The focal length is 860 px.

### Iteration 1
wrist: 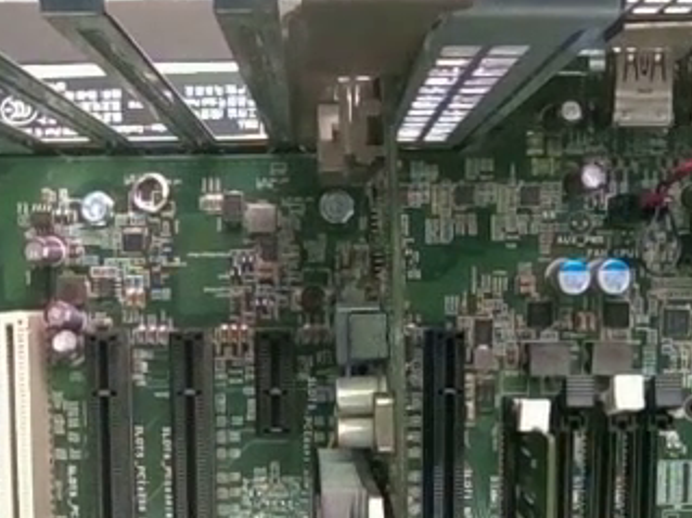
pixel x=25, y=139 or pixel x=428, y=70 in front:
pixel x=428, y=70

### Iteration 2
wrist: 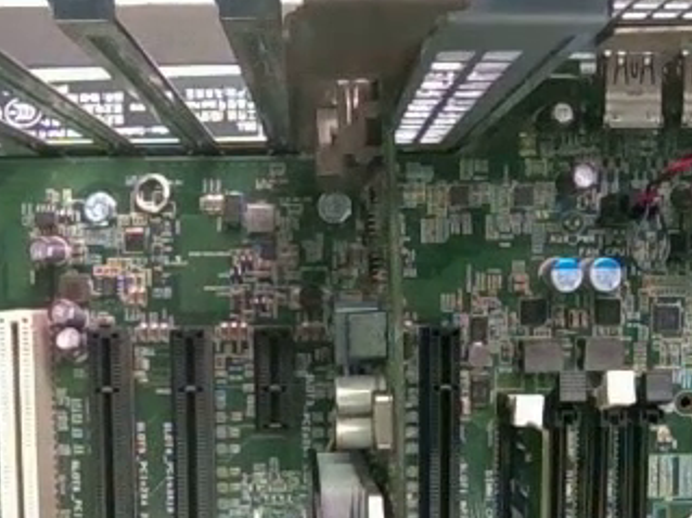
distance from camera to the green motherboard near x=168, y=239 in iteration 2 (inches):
8.4
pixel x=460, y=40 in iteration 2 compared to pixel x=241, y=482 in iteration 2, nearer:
pixel x=460, y=40 in iteration 2

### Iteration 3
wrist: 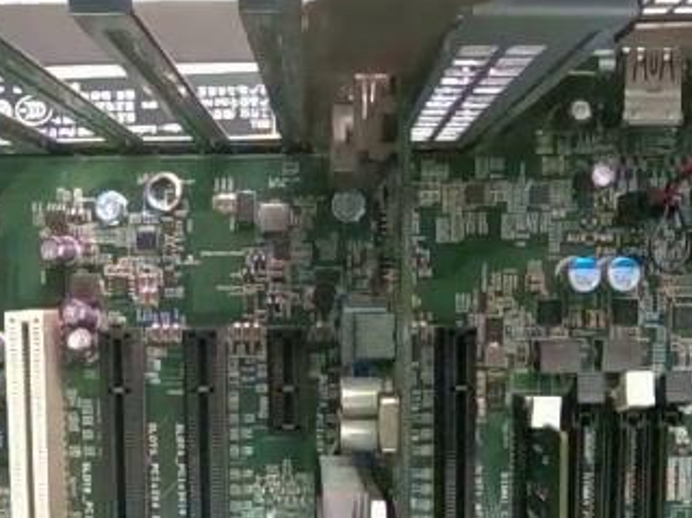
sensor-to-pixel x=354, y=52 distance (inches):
4.9
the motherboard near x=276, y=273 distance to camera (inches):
8.4

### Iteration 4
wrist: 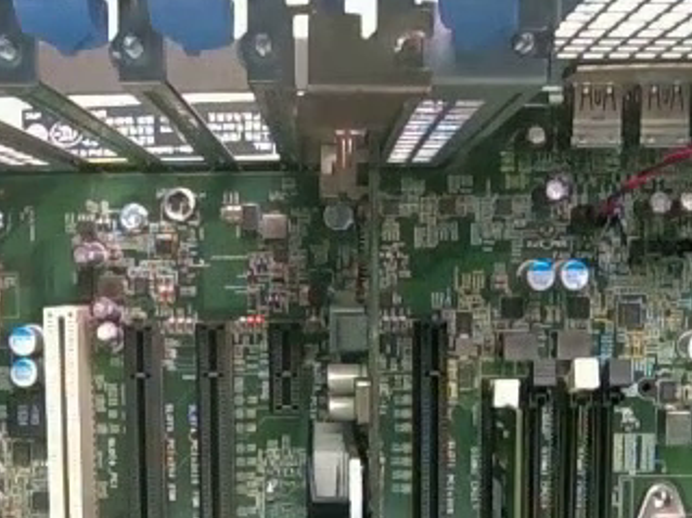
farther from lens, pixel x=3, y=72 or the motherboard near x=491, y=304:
motherboard near x=491, y=304
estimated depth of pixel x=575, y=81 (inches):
8.9
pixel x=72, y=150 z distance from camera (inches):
8.4

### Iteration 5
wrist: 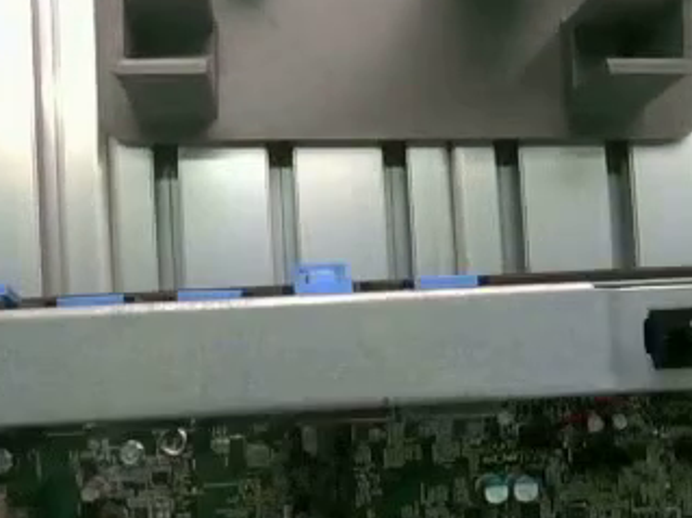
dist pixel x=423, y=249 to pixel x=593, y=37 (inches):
3.7
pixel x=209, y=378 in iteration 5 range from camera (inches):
4.8
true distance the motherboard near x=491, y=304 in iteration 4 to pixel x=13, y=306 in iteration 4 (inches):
5.4
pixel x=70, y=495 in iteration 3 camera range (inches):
8.1
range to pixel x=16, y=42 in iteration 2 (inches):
4.7
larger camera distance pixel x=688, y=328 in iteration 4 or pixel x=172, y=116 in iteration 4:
pixel x=688, y=328 in iteration 4
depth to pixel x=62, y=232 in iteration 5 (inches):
11.5
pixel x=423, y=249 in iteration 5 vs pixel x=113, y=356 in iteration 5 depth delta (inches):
7.1
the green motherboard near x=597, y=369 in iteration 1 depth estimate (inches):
8.2
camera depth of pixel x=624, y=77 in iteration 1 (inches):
7.7
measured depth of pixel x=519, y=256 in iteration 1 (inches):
8.3
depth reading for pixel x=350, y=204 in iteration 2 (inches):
8.5
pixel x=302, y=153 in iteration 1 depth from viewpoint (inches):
8.3
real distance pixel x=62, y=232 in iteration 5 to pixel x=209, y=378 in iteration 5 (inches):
7.5
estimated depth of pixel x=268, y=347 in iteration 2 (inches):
8.4
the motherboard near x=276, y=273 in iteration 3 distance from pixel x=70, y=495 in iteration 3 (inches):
3.0
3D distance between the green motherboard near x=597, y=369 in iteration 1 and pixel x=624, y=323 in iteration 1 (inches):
0.5
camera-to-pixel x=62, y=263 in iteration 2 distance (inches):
8.4
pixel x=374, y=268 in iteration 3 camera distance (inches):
8.4
